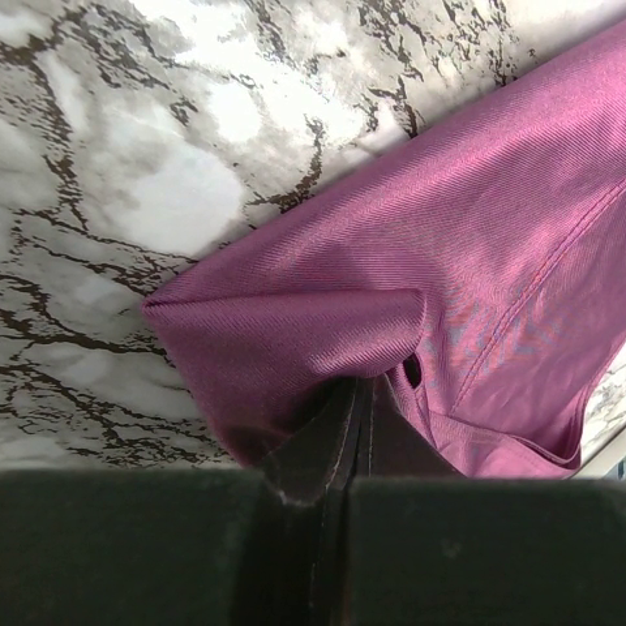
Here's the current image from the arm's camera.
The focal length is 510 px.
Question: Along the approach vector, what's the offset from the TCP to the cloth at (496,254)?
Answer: 3.9 centimeters

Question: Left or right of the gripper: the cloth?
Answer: Right

